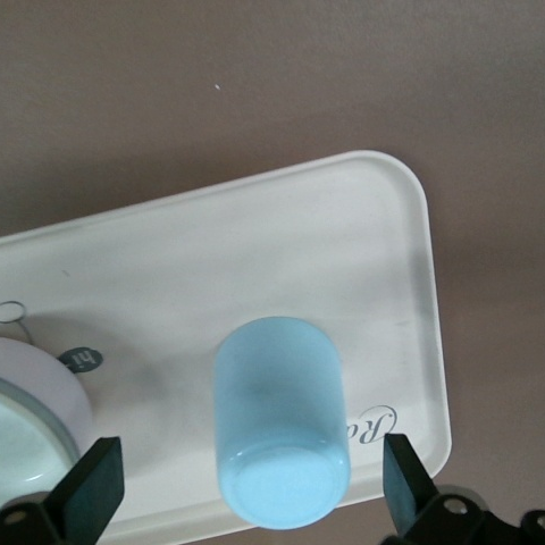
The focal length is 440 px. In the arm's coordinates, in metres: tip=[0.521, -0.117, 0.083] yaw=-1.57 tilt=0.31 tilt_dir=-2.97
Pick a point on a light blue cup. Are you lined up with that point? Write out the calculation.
Light blue cup: at (283, 459)
Going straight down, the gripper lands at: (255, 400)
Offset right in the picture ≈ 0.011 m
Offset up in the picture ≈ -0.012 m
Picture right, in the arm's axes = (cos(yaw), sin(yaw)) = (cos(-1.57), sin(-1.57)) = (0.001, -1.000)
Picture up, in the arm's axes = (-sin(yaw), cos(yaw)) = (1.000, 0.001)
Move = offset right × picture right + offset up × picture up = 0.011 × (0.001, -1.000) + (-0.012) × (1.000, 0.001) = (-0.012, -0.011) m
Goal = tip + move = (0.521, -0.117) + (-0.012, -0.011) = (0.509, -0.128) m
Distance to move = √((-0.012)² + (-0.011)²) = 0.016 m
Lined up (within 0.02 m)? 0.016 < 0.02, so yes
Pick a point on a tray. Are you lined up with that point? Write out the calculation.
Tray: at (139, 288)
Going straight down, the gripper lands at: (255, 400)
Offset right in the picture ≈ -0.060 m
Offset up in the picture ≈ 0.026 m
Picture right, in the arm's axes = (cos(yaw), sin(yaw)) = (cos(-1.57), sin(-1.57)) = (0.001, -1.000)
Picture up, in the arm's axes = (-sin(yaw), cos(yaw)) = (1.000, 0.001)
Move = offset right × picture right + offset up × picture up = -0.060 × (0.001, -1.000) + 0.026 × (1.000, 0.001) = (0.026, 0.060) m
Goal = tip + move = (0.521, -0.117) + (0.026, 0.060) = (0.547, -0.057) m
Distance to move = √(0.026² + 0.060²) = 0.065 m
Lined up (within 0.02 m)? 0.065 ≥ 0.02, so no
